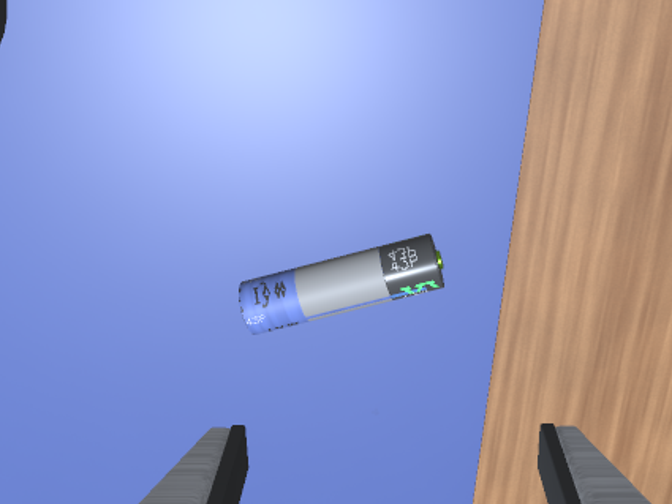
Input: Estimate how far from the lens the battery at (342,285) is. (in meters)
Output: 0.250 m
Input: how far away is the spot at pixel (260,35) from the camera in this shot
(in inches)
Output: 9.4 in
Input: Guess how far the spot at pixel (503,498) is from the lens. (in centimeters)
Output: 29.7 cm
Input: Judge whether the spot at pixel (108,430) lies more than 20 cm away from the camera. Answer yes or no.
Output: yes
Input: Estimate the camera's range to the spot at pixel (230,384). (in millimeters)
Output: 287 mm
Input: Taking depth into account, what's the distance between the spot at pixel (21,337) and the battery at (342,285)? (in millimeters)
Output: 120 mm
